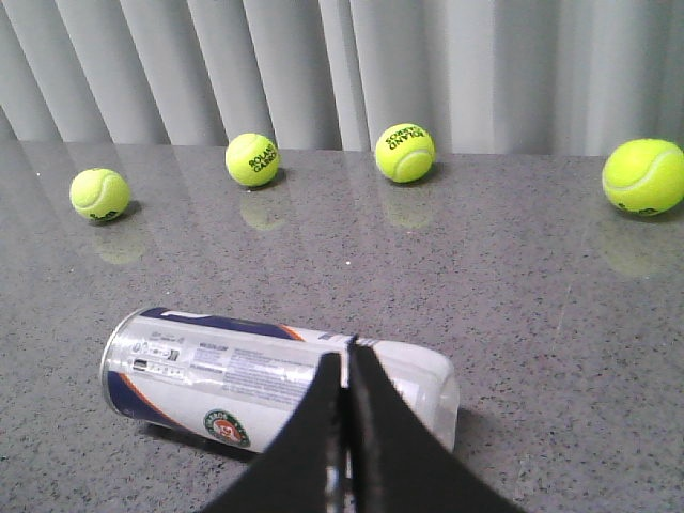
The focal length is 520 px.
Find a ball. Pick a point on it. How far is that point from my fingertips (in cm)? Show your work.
Where the fingertips would meet: pixel (352, 388), depth: about 11.7 cm
Ball: pixel (642, 175), depth: about 44.5 cm
Forward = object depth - fingertip depth = 44.5 - 11.7 = 32.8 cm
Right of the fingertips: about 25.2 cm
Down from the fingertips: about -8.9 cm
Total distance = sqrt(forward^2 + right^2 + down^2) = sqrt(32.8^2 + 25.2^2 + (-8.9)^2) = 42.3 cm
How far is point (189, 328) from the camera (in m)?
0.32
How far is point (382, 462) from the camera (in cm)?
7.2
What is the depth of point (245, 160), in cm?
65.4
